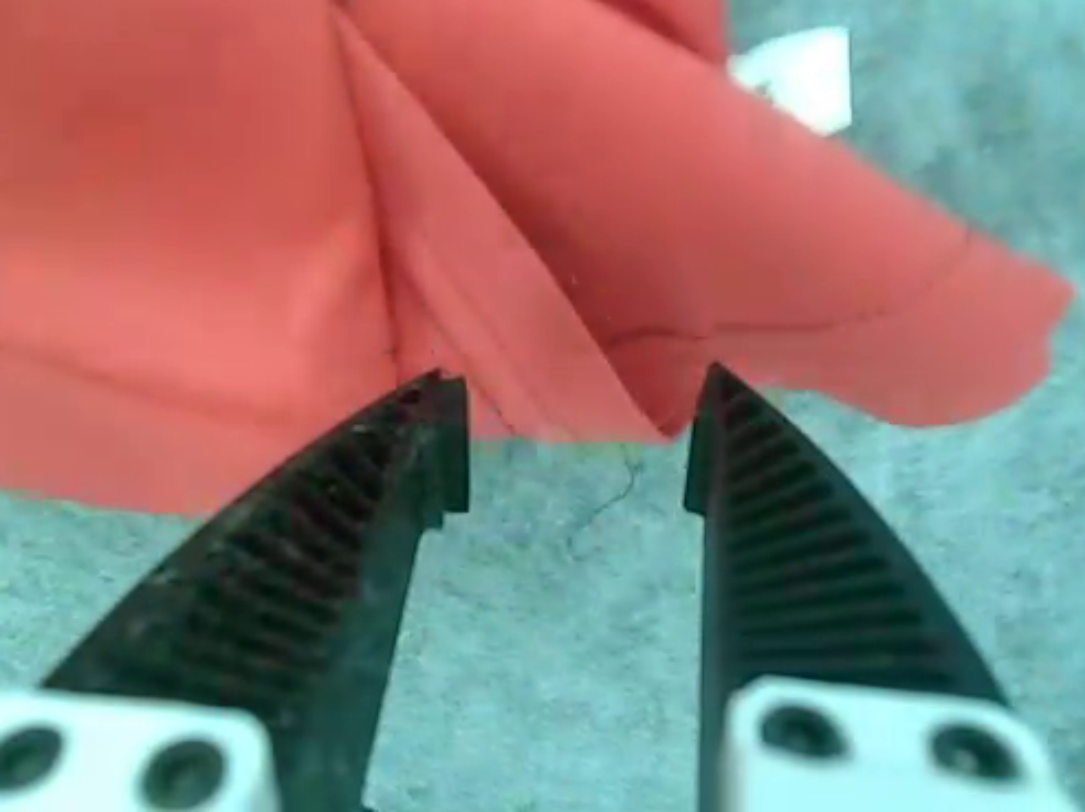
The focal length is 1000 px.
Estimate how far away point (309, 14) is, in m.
0.134
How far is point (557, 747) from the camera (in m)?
0.242
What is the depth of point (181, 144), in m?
0.146
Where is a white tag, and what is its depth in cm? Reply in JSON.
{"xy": [797, 69], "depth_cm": 13.7}
